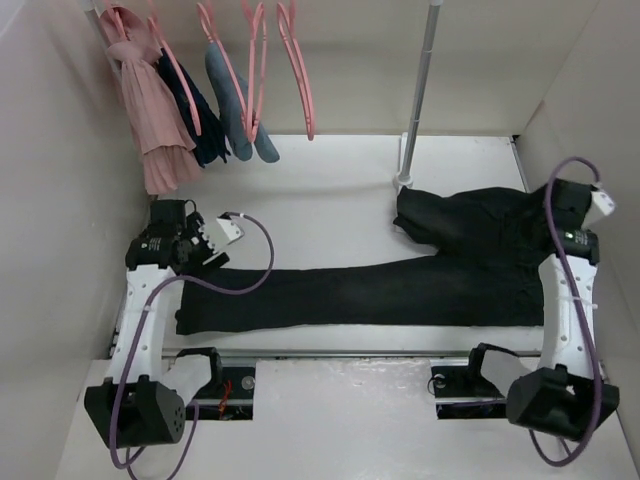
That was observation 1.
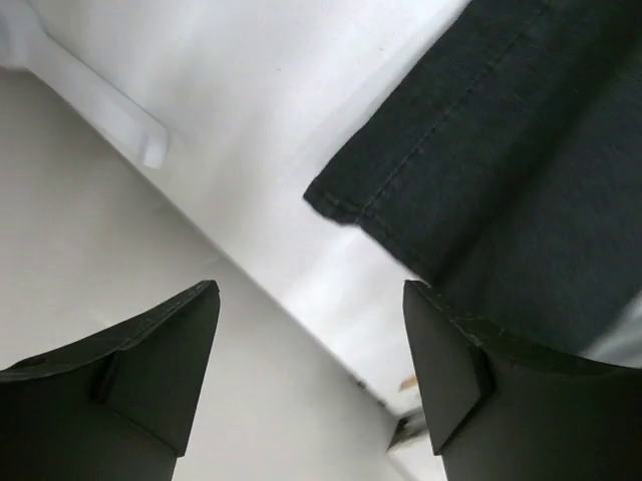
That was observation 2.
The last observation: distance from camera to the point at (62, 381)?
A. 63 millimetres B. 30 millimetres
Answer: A.
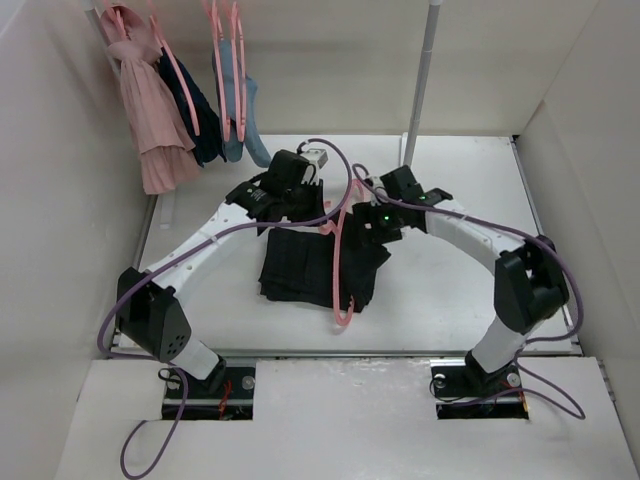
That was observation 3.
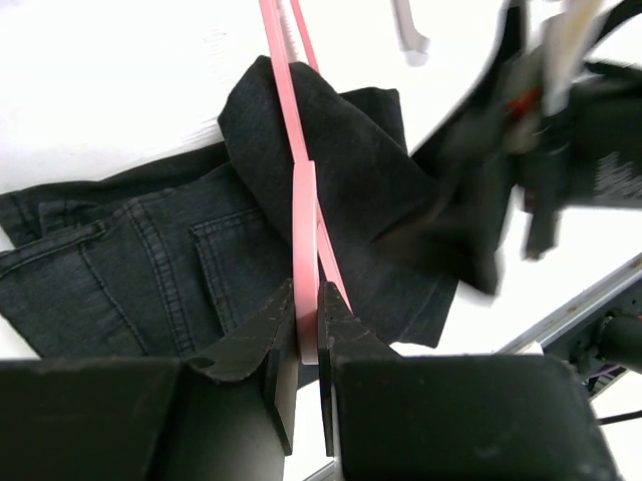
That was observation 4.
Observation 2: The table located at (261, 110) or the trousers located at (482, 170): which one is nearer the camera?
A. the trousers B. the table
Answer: A.
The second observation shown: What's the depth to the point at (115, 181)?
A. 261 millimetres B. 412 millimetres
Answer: B.
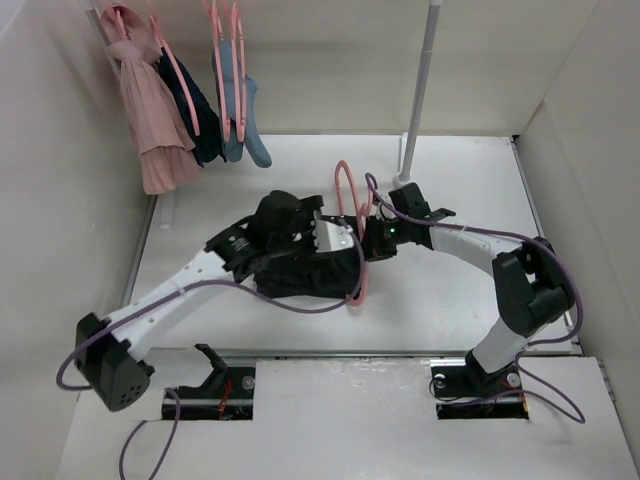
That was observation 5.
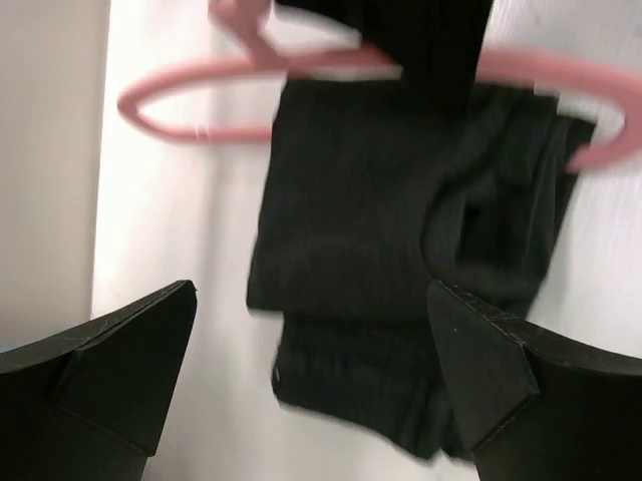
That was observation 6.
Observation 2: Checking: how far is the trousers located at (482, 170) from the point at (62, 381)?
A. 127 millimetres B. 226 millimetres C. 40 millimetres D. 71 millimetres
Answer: B.
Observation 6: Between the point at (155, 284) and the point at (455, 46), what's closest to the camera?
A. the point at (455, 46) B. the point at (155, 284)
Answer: A.
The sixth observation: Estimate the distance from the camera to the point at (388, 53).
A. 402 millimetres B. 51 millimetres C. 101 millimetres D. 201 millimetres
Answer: D.
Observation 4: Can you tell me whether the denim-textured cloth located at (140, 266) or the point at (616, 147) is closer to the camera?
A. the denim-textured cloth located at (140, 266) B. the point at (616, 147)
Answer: B.
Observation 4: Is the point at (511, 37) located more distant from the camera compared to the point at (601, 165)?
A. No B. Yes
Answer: B.
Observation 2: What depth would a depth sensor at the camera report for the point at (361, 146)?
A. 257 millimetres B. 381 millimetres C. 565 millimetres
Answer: A.
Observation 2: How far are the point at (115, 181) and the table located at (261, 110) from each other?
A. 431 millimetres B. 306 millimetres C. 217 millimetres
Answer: C.
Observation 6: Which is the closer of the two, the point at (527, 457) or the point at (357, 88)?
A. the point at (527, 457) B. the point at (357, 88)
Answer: A.
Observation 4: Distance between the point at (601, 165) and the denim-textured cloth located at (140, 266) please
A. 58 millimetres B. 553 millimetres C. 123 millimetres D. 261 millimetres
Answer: D.
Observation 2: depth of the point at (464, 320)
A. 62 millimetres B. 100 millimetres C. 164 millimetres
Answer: B.
